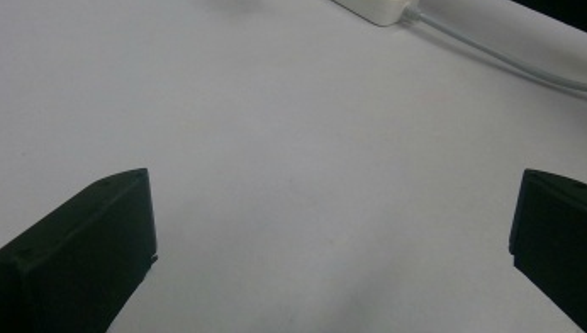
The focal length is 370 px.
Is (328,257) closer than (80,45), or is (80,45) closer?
(328,257)

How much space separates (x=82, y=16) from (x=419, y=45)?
0.928 ft

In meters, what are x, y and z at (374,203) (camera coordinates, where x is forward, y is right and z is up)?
(0.198, 0.043, -0.019)

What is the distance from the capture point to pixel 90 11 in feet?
0.884

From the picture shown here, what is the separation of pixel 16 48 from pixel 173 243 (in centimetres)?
17.2

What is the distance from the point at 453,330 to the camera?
157 mm

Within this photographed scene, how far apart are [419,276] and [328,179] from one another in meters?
0.067

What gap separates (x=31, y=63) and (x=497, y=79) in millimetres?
359

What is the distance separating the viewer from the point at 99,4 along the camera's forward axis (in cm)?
27.8

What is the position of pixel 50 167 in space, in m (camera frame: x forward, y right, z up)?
(0.172, -0.113, 0.000)

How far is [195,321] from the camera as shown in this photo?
13.9 cm

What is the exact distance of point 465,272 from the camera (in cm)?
17.8

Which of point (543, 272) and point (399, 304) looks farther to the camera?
point (399, 304)

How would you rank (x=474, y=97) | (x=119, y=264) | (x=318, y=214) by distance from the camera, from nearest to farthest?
1. (x=119, y=264)
2. (x=318, y=214)
3. (x=474, y=97)

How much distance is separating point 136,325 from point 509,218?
0.199 m

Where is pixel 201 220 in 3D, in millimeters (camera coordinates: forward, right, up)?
(169, -42, -24)

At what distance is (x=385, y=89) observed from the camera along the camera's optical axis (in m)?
0.277

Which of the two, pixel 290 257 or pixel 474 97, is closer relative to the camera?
pixel 290 257

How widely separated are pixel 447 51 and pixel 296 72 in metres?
0.169

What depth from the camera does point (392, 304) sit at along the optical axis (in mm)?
160

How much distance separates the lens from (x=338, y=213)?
18.8 centimetres

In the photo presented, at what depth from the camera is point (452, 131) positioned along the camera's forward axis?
257mm

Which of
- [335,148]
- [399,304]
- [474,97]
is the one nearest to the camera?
[399,304]
